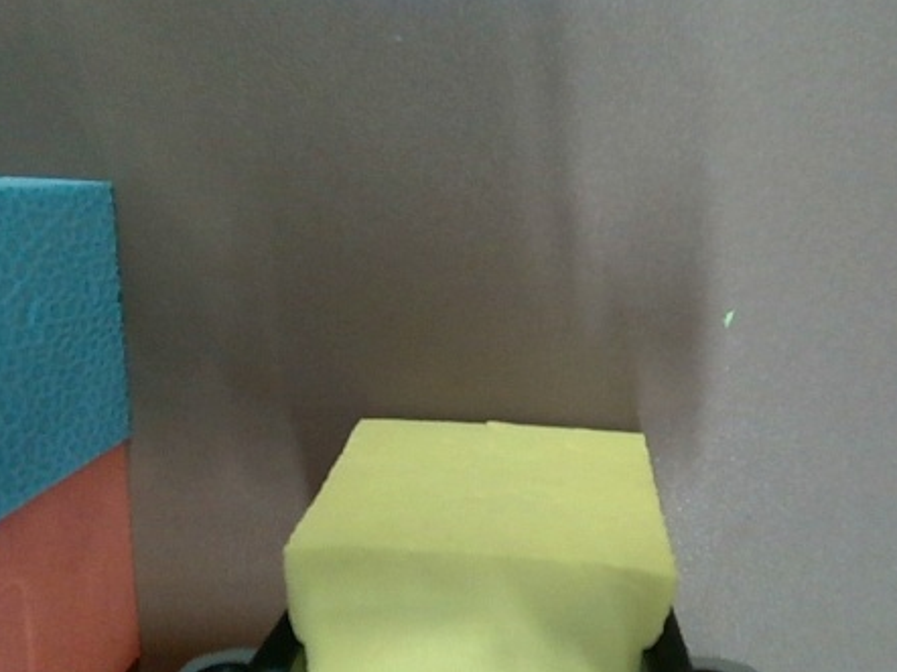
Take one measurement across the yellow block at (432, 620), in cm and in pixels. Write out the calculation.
Physical size ≈ 5.9 cm
Opposite edges: (293, 620), (662, 620)
Size in the image = 662 − 293 = 369 px
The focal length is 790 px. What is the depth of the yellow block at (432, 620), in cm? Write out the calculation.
Distance = focal length × physical size / size in the image = 790 × 5.9 / 369 = 12.6 cm
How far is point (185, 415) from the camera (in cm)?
18.1
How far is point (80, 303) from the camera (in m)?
0.16
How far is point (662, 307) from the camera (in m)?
0.17
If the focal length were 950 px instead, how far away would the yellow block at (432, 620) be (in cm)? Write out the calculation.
Distance = focal length × physical size / size in the image = 950 × 5.9 / 369 = 15.2 cm
